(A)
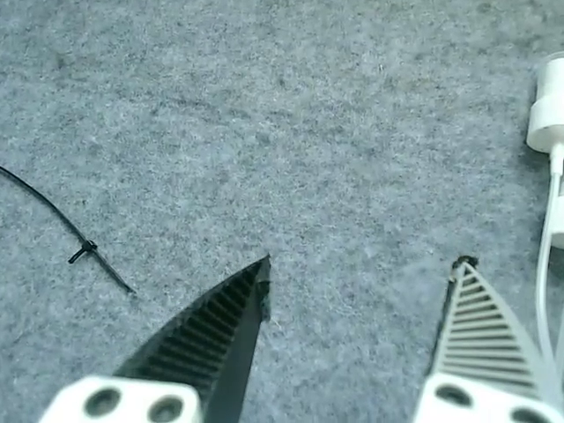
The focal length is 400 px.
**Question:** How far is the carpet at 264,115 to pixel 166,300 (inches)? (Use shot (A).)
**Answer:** 4.0 inches

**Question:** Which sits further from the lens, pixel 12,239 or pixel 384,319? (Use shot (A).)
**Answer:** pixel 12,239

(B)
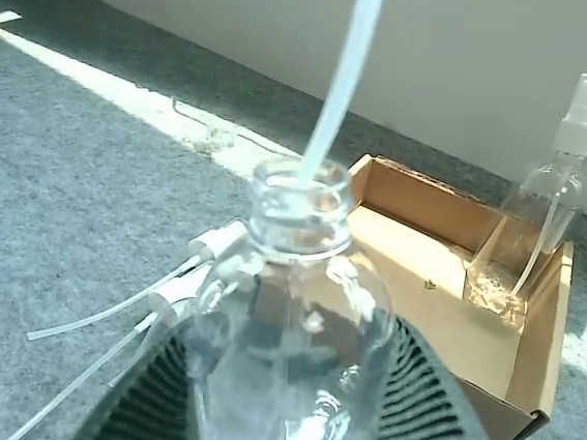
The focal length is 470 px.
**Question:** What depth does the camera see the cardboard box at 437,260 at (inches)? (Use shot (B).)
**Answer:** 12.9 inches

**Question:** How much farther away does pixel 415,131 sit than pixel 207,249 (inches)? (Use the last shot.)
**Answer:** 7.6 inches

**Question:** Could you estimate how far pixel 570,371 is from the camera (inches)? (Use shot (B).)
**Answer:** 10.6 inches

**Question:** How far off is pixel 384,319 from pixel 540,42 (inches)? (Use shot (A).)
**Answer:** 6.1 inches

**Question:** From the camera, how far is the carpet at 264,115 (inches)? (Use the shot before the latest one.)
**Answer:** 8.0 inches

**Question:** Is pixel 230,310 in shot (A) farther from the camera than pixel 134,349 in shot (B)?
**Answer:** no

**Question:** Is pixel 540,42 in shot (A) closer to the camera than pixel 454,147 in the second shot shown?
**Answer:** yes

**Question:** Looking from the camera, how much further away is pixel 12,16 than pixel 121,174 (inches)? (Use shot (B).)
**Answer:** 8.0 inches

